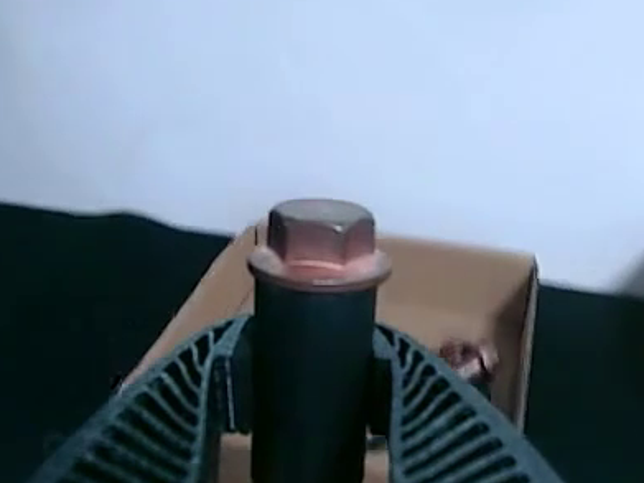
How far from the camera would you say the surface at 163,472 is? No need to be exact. 9 centimeters
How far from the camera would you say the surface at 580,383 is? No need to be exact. 37 centimeters
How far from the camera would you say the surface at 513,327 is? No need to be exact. 40 centimeters
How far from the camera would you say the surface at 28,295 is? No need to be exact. 45 centimeters
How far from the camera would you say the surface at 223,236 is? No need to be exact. 49 centimeters
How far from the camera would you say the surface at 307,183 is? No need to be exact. 45 centimeters
